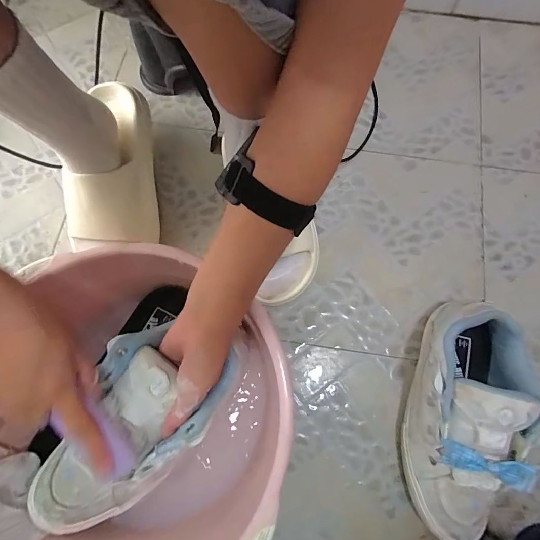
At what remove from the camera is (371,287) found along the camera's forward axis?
446 mm

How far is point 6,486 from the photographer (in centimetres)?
33.2

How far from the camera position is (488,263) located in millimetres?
447

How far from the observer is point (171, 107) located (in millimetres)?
536

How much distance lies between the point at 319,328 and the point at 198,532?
24.4cm

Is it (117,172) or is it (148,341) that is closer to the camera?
(148,341)

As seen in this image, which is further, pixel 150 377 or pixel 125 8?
pixel 150 377

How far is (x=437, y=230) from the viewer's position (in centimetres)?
45.8

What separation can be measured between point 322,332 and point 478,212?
29.1 centimetres

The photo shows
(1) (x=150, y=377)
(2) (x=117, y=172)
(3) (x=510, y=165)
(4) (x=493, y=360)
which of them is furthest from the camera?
(3) (x=510, y=165)

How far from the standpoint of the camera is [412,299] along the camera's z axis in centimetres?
43.6

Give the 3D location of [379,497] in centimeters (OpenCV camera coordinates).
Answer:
(12.7, 25.9, 38.1)

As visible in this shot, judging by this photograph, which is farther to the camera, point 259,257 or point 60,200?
point 60,200

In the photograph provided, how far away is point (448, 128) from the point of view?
493 millimetres

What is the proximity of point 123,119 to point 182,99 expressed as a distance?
0.125m

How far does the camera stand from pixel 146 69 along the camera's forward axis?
0.518m

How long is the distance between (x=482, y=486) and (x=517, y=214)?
35.6 cm

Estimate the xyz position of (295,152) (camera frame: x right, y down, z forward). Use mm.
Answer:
(17, -76, 207)

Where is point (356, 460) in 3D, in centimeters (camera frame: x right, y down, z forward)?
(10.3, 22.4, 39.2)

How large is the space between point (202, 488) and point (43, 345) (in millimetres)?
230

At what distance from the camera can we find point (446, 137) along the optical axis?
501 millimetres

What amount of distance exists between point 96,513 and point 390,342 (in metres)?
0.358

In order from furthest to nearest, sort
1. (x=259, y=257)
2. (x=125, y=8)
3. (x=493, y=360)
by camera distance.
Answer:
(x=493, y=360)
(x=259, y=257)
(x=125, y=8)
